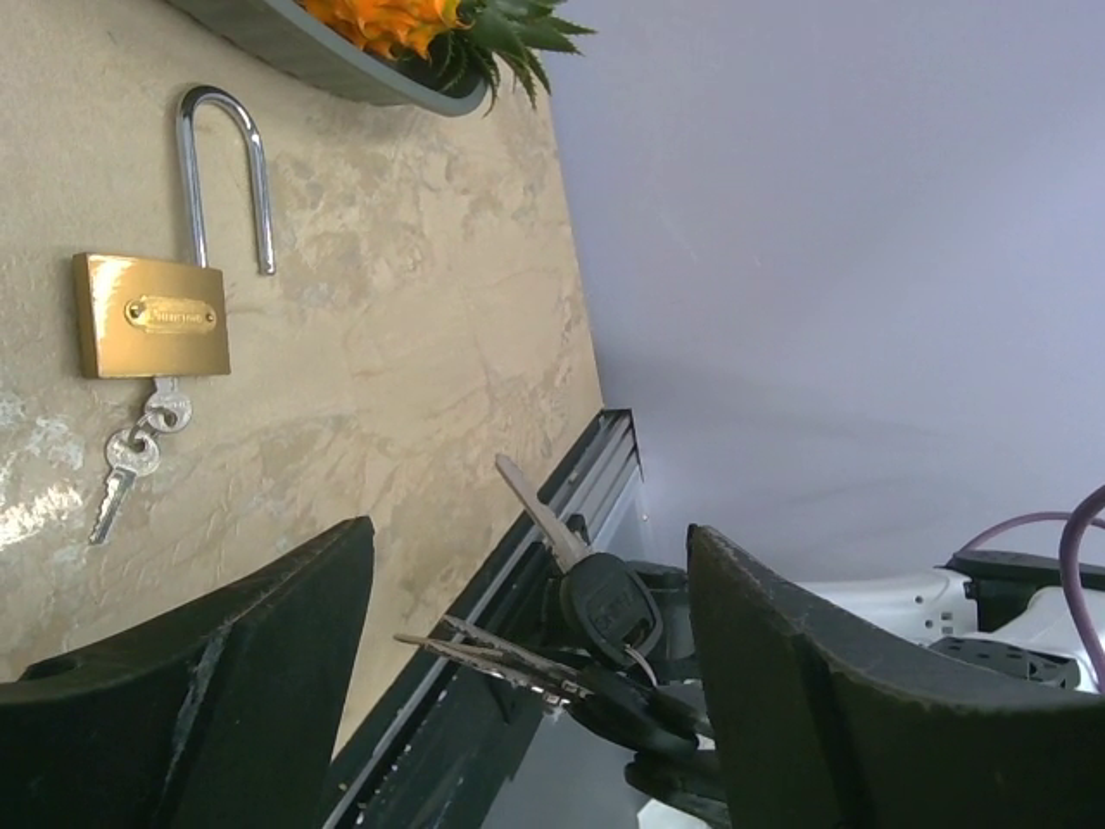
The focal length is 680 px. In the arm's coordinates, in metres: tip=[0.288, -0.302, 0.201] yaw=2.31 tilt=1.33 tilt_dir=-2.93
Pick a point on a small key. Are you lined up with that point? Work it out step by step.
Small key: at (166, 406)
Spot straight below the gripper: (32, 526)
Offset right in the picture ≈ 0.039 m
Offset up in the picture ≈ 0.047 m
Picture right, in the arm's axes = (cos(yaw), sin(yaw)) = (cos(2.31), sin(2.31)) = (-0.674, 0.739)
Picture up, in the arm's axes = (-sin(yaw), cos(yaw)) = (-0.739, -0.674)
Move = offset right · picture right + offset up · picture up = 0.039 · (-0.674, 0.739) + 0.047 · (-0.739, -0.674) = (-0.061, -0.003) m
New position = tip + move = (0.288, -0.302) + (-0.061, -0.003) = (0.227, -0.305) m
Distance to move = √((-0.061)² + (-0.003)²) = 0.061 m
Lined up (within 0.02 m)? 0.061 ≥ 0.02, so no
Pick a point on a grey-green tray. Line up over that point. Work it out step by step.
Grey-green tray: at (278, 33)
Spot straight below the gripper: (32, 526)
Offset right in the picture ≈ 0.043 m
Offset up in the picture ≈ 0.202 m
Picture right, in the arm's axes = (cos(yaw), sin(yaw)) = (cos(2.31), sin(2.31)) = (-0.674, 0.739)
Picture up, in the arm's axes = (-sin(yaw), cos(yaw)) = (-0.739, -0.674)
Move = offset right · picture right + offset up · picture up = 0.043 · (-0.674, 0.739) + 0.202 · (-0.739, -0.674) = (-0.178, -0.104) m
New position = tip + move = (0.288, -0.302) + (-0.178, -0.104) = (0.110, -0.406) m
Distance to move = √((-0.178)² + (-0.104)²) = 0.206 m
Lined up before the move (within 0.02 m)? 0.206 ≥ 0.02, so no
